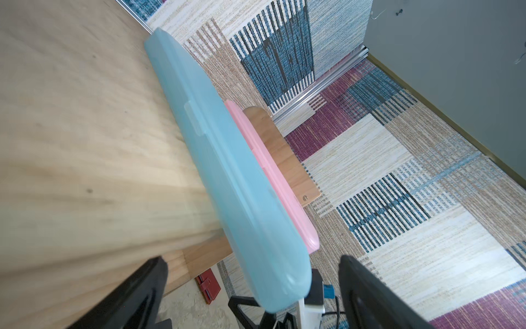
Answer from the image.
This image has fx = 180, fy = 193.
> 8 inches forward along the gripper axis — would that still leave it short of the pink case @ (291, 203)? True or false?
False
> Which side would I find the pink case on relative to my fingers, left or right? Tell me briefly.
Should be right.
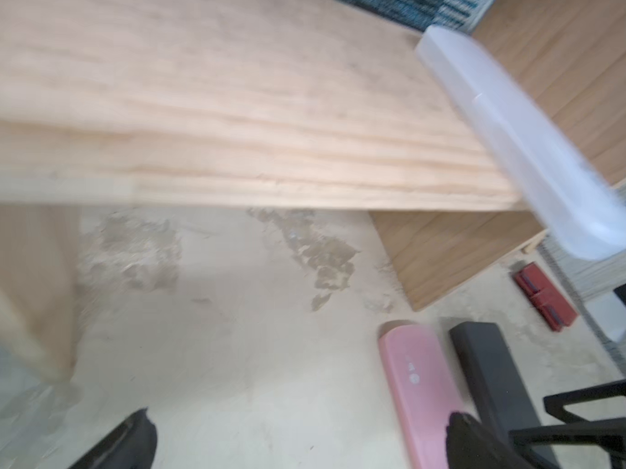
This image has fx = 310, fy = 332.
> 9 inches forward along the gripper axis — would that still leave it short of the pink case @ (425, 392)? True or false?
False
> Which side would I find the pink case on relative to my fingers, left or right? Tell me briefly.
Should be right.
